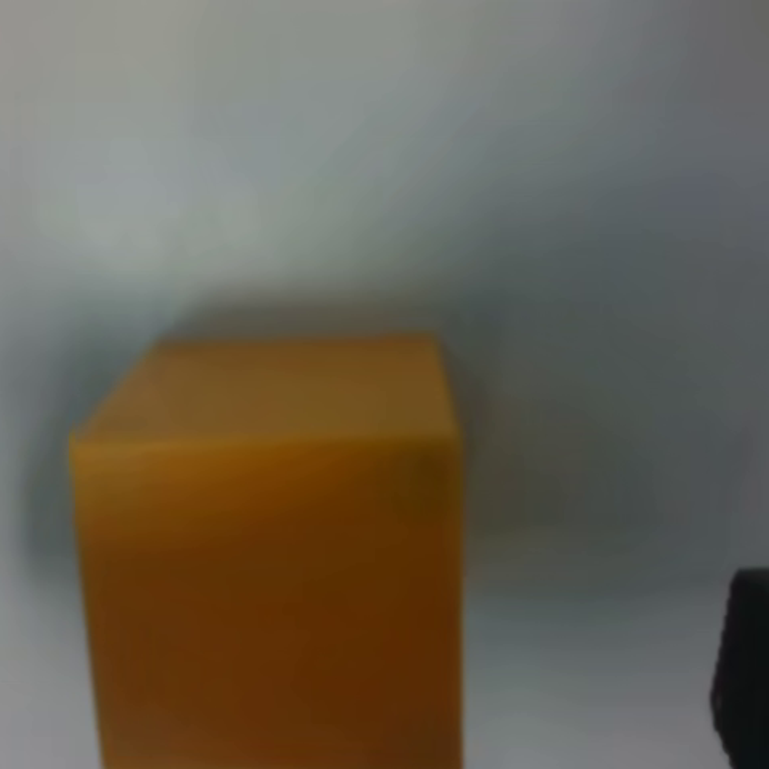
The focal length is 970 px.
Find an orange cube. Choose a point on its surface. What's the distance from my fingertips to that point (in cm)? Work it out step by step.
Where the fingertips would meet: at (303, 628), depth: about 12.0 cm
Orange cube: at (273, 547), depth: about 9.6 cm
Forward = object depth - fingertip depth = 9.6 - 12.0 = -2.4 cm
Right of the fingertips: about -0.4 cm
Down from the fingertips: about -1.4 cm
Distance = sqrt(forward^2 + right^2 + down^2) = sqrt((-2.4)^2 + (-0.4)^2 + (-1.4)^2) = 2.8 cm
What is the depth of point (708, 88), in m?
0.11
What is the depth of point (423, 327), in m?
0.12
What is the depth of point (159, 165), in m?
0.12
